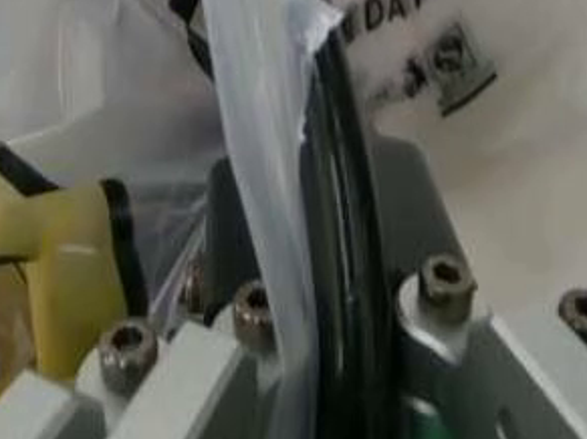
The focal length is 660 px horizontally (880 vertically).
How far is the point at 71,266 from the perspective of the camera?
0.13 meters

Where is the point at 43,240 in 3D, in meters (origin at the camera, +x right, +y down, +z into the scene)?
(-0.049, 0.003, 0.125)

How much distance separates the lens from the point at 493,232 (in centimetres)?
47.9

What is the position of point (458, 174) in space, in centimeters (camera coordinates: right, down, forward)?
(10.8, -2.4, 44.8)

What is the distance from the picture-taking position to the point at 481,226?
477 millimetres

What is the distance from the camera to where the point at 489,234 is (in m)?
0.48

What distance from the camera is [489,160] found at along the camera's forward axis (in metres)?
0.44

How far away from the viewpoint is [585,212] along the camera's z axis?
0.46m

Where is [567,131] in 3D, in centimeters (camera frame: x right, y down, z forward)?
(17.3, -4.3, 43.2)

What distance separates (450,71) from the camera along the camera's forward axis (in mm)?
399

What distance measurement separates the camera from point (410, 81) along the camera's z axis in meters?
0.41

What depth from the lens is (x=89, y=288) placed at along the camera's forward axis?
13.1cm
